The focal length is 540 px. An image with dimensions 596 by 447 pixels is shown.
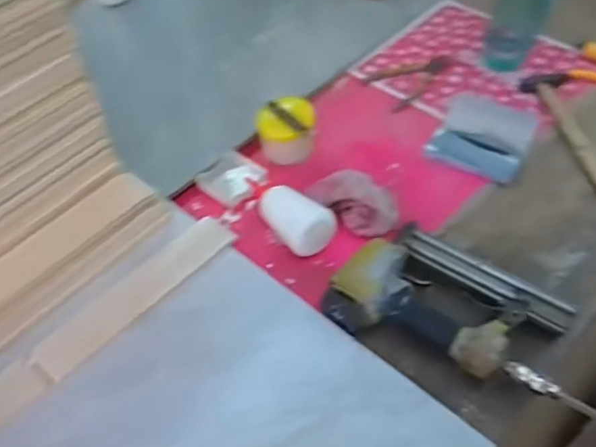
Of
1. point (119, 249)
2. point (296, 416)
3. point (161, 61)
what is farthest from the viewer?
point (161, 61)

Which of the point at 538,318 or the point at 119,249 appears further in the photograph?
the point at 119,249

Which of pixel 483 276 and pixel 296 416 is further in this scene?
pixel 483 276

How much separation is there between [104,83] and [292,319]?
487 mm

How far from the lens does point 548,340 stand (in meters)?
0.587

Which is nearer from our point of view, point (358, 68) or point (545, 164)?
point (545, 164)

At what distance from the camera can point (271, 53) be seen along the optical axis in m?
0.929

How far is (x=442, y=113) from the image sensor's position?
2.761 ft

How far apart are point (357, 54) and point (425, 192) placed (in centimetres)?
32.0

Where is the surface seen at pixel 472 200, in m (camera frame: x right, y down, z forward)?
(0.234, -0.027, 0.745)

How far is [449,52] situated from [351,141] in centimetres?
26.8

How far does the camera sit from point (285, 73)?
91.2cm

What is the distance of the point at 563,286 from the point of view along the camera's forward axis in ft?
2.155

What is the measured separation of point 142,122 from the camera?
0.803 m

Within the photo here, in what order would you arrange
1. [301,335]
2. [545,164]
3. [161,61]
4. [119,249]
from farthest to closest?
[161,61], [545,164], [119,249], [301,335]

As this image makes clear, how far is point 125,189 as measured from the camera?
67.8 cm

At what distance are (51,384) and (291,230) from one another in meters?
0.325

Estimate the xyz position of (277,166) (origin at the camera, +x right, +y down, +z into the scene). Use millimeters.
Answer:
(-31, -78, 780)

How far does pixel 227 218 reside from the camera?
2.441 feet

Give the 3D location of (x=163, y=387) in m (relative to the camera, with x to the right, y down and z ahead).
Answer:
(-0.145, 0.178, 0.555)

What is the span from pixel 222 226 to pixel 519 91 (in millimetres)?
512

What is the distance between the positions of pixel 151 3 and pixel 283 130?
47.3cm

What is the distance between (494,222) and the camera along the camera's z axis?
71.4 cm
